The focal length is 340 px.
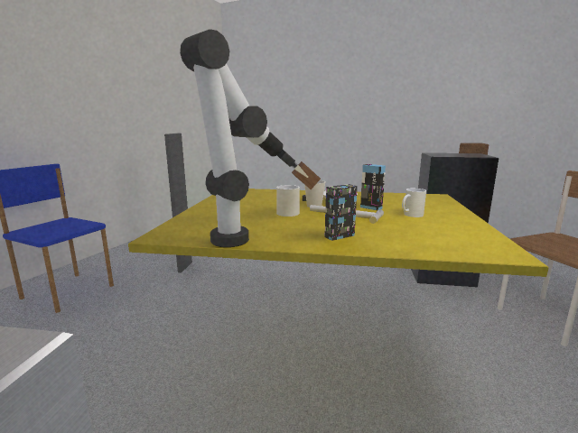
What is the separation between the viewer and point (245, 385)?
60.56 inches

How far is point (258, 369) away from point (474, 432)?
3.008 feet

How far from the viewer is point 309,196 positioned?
1447 mm

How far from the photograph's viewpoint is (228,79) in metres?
0.914

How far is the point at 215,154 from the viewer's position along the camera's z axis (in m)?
0.950

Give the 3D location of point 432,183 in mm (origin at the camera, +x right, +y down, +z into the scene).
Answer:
(953, -219, 2289)

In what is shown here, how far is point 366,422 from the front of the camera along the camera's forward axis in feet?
4.431

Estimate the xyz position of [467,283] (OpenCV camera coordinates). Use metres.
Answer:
(1.265, 0.477, 2.438)

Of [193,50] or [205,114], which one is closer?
[193,50]

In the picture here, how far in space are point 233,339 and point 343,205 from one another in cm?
116.6

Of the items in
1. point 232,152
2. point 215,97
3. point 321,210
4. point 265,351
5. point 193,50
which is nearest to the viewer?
point 193,50

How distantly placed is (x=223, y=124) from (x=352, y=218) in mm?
483

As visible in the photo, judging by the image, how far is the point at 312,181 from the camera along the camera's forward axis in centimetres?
122.7

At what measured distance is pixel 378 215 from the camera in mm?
1267

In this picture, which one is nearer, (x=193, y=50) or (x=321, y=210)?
(x=193, y=50)

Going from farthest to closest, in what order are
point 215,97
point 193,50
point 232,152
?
1. point 232,152
2. point 215,97
3. point 193,50

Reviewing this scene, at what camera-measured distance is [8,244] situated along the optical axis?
2.169 meters

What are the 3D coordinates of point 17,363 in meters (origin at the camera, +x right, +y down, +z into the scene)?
(-0.169, 0.091, 0.214)

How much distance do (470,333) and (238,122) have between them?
1.747 m

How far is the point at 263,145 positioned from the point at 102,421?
4.116ft

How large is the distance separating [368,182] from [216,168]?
0.696 m

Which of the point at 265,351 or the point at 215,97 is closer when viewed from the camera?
the point at 215,97

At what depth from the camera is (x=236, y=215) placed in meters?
1.016
